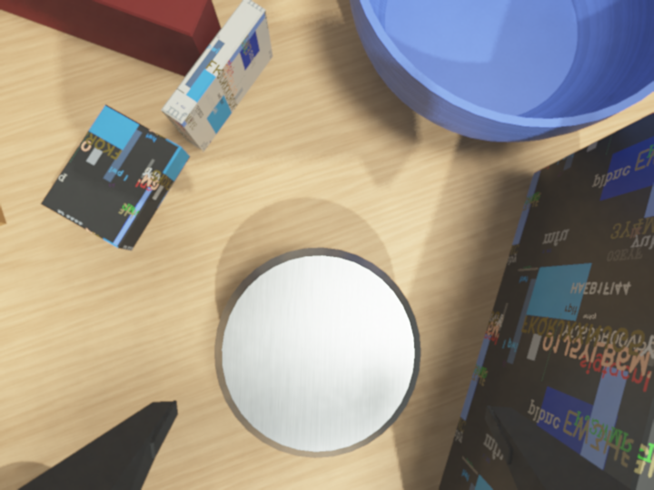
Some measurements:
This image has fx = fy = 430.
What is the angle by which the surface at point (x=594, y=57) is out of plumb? 40 degrees
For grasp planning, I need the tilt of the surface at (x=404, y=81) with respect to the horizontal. 87 degrees
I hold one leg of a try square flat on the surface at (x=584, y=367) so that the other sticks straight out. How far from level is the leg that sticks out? 0 degrees
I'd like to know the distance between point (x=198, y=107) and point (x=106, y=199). 6.0 cm
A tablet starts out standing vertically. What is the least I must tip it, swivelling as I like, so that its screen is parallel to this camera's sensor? 84 degrees
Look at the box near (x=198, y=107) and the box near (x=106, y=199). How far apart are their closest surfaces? 0.6 cm
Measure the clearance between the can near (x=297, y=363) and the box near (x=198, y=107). 6.6 cm
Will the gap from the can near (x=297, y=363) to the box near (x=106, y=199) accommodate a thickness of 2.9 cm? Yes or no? Yes
